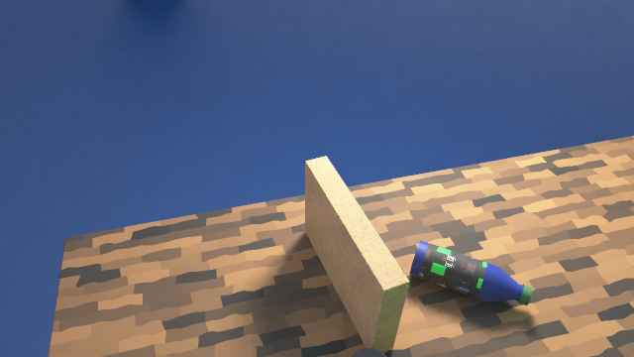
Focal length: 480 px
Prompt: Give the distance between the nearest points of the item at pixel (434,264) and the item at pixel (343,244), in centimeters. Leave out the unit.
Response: 8.1

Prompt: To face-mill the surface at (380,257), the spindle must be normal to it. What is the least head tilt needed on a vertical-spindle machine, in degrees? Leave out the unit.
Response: 0

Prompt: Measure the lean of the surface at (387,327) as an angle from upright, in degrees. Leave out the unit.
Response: 0

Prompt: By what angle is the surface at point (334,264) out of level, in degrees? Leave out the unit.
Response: 90

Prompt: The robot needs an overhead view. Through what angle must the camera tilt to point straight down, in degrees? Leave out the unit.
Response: 47

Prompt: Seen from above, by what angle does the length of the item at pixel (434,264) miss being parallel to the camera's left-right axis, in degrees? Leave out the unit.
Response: 24

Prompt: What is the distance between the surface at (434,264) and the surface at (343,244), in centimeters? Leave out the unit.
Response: 17.1

